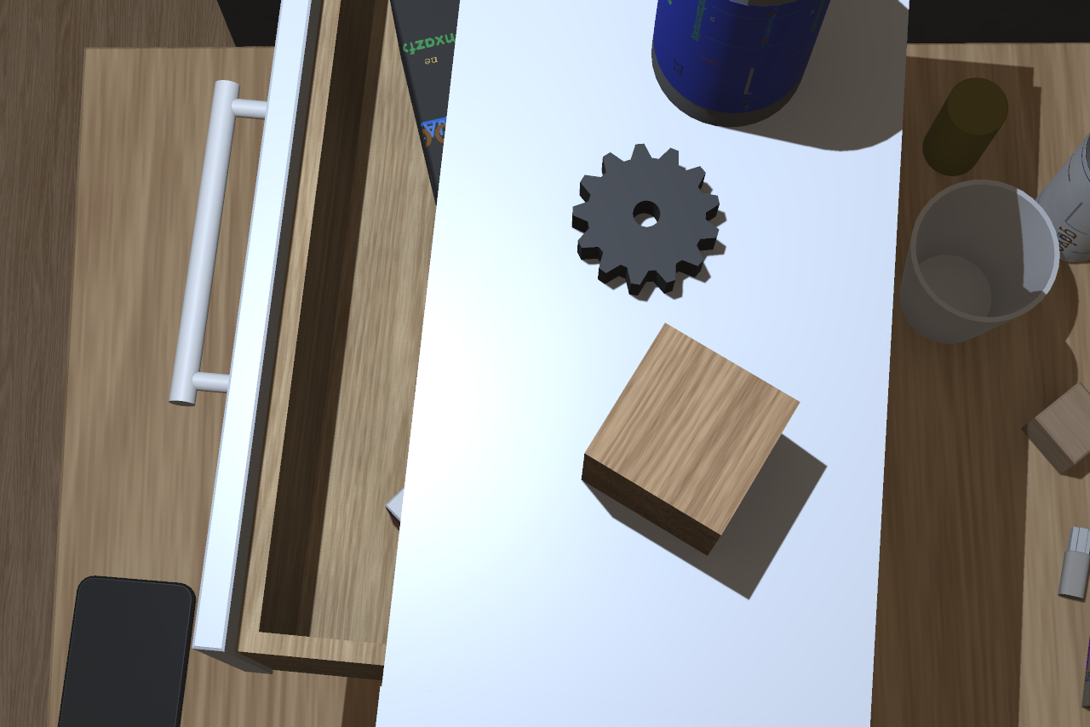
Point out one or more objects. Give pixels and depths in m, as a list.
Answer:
- cylinder (965, 126): 1.109 m
- gear (655, 198): 0.684 m

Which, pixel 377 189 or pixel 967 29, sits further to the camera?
pixel 967 29

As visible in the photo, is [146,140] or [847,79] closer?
[847,79]

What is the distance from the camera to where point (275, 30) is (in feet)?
5.995

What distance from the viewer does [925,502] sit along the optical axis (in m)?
1.133

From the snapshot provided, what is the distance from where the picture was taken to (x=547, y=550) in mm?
670

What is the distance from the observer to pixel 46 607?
1949 millimetres

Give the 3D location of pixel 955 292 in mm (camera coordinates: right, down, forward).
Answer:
(257, -45, 1160)

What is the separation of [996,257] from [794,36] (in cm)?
54.4

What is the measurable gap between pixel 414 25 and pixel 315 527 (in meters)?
0.223

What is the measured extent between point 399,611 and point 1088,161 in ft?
1.844

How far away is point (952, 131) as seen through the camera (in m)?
1.120

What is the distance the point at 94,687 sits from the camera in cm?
109.9

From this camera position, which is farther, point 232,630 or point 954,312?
point 954,312

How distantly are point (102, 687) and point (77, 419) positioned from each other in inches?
6.55

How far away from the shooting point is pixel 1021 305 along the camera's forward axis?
108.2cm

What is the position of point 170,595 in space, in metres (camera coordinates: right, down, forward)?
(-0.224, 0.139, 1.111)

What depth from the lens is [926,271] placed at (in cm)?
116.3
